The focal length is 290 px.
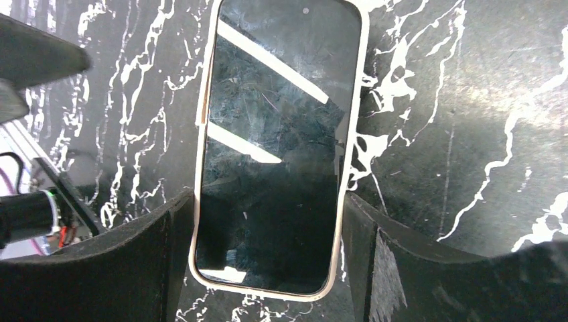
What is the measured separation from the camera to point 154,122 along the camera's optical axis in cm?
27.8

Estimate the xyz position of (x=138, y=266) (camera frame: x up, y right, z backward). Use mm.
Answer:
(-30, -42, -84)

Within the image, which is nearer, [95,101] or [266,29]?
[266,29]

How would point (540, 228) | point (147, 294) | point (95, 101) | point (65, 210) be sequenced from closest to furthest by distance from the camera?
1. point (147, 294)
2. point (540, 228)
3. point (95, 101)
4. point (65, 210)

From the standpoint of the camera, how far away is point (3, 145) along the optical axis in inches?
20.88

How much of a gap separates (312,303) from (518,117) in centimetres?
16.2

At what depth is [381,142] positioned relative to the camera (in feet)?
0.545

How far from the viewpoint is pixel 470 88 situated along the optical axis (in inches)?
5.54

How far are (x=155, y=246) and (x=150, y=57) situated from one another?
0.234m

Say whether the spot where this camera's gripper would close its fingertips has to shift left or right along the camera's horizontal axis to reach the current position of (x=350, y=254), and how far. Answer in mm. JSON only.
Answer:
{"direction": "right", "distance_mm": 36}

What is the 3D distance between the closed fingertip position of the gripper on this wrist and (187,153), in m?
0.135

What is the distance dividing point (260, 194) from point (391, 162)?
77mm

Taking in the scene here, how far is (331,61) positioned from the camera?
13.5cm

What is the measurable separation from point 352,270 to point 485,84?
10.8 cm

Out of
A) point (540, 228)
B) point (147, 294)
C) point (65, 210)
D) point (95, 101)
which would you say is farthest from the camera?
point (65, 210)

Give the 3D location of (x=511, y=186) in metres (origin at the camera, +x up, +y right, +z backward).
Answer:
(-0.011, 0.107, -0.136)

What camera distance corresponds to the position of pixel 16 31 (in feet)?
0.542

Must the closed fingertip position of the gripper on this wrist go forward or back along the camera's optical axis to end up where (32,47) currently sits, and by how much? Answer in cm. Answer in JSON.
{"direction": "forward", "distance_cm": 2.1}

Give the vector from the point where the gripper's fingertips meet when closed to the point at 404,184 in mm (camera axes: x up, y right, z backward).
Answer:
(6, 75, -12)

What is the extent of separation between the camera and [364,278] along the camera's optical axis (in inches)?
4.15

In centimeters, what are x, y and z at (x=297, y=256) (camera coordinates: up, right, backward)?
(-4.5, 0.6, -14.0)

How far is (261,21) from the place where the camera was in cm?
13.7

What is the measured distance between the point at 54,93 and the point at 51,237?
200mm

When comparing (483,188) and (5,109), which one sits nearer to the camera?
(5,109)

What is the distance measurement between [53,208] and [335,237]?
0.419 metres

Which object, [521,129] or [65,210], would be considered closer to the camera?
[521,129]

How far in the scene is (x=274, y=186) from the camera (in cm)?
14.1
